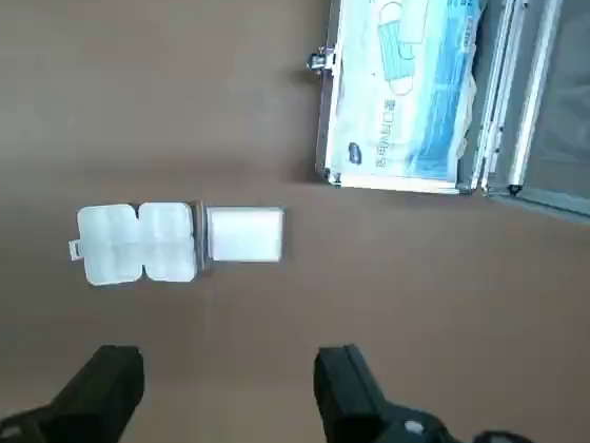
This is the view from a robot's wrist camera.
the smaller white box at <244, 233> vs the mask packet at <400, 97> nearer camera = mask packet
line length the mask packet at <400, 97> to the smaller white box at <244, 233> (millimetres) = 249
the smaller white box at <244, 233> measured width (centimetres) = 9.8
